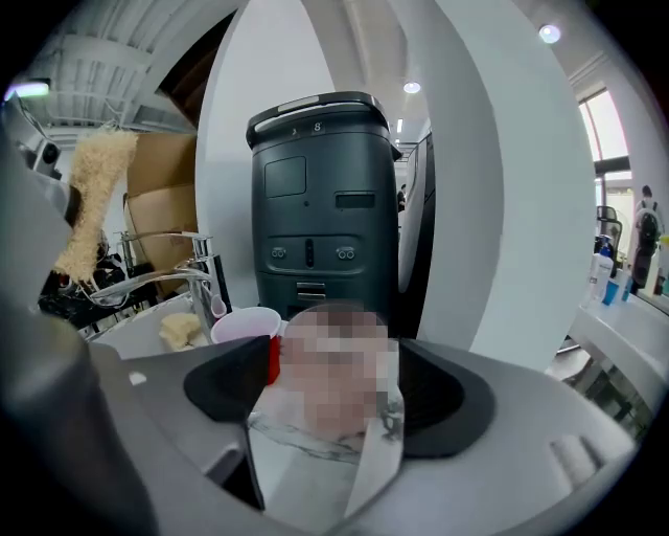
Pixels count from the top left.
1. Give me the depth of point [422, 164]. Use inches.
22.0 inches
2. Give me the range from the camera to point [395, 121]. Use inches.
167.3 inches
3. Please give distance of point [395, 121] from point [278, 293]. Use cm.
677.9 centimetres
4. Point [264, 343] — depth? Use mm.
77 millimetres
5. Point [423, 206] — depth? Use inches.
23.0 inches
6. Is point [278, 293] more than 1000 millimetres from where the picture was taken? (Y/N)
N
